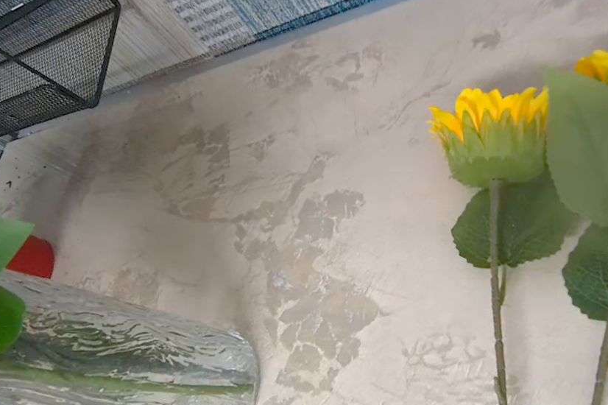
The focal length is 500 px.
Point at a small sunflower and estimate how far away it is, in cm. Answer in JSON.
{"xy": [491, 134], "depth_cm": 28.8}
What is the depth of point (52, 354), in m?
0.263
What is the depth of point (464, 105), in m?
0.294
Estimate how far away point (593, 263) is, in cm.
28.7
